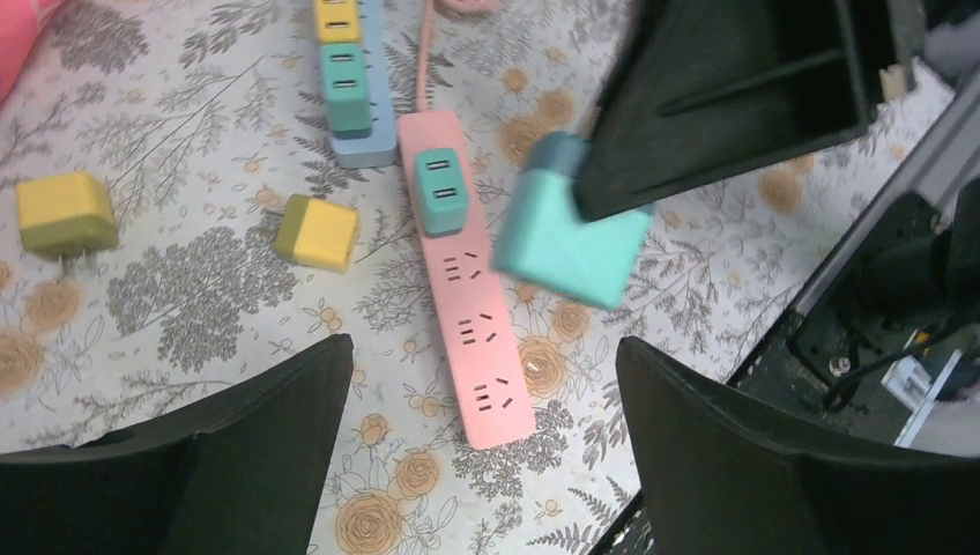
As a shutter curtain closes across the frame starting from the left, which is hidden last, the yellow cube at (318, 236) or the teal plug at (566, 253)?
The teal plug
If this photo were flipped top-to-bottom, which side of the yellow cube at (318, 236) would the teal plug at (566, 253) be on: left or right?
Right
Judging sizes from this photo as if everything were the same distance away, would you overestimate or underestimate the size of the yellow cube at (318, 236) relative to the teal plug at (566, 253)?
Underestimate
